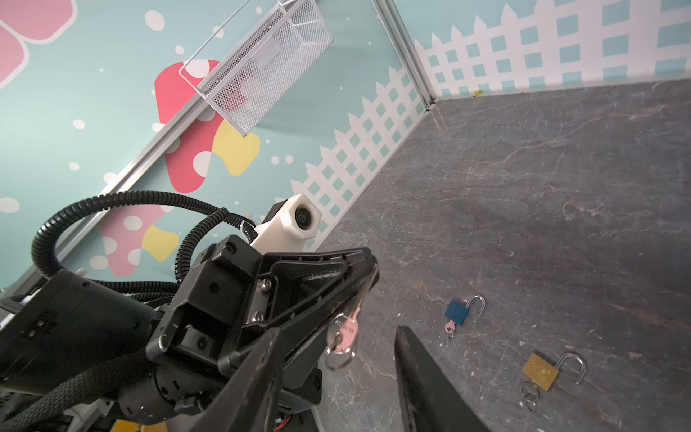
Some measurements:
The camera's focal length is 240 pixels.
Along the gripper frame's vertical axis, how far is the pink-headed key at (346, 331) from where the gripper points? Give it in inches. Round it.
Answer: You'd move 1 inch down.
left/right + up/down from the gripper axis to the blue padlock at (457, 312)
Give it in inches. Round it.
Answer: Move 7 inches to the right and 8 inches down.
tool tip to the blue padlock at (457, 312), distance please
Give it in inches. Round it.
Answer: roughly 12 inches
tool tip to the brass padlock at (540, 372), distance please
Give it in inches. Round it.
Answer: roughly 12 inches
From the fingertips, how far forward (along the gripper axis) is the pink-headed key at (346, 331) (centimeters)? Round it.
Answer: The pink-headed key at (346, 331): 2 centimeters.
